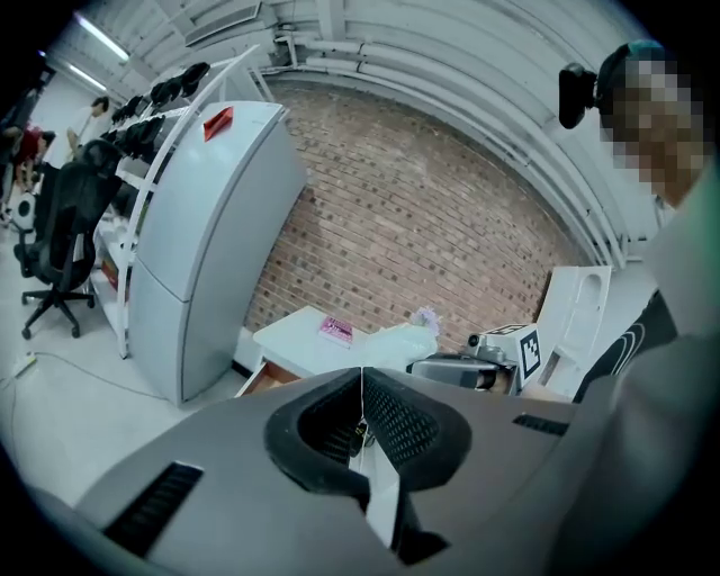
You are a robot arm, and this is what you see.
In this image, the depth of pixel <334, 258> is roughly 1158 mm.
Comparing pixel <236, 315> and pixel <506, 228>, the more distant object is pixel <506, 228>.
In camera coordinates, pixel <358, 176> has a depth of 1129 mm.
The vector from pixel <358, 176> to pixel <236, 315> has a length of 1314 mm.
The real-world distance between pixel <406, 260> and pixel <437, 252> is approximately 242 mm.
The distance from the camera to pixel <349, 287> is 1171 mm.
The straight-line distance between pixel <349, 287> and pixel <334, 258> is 228 mm.
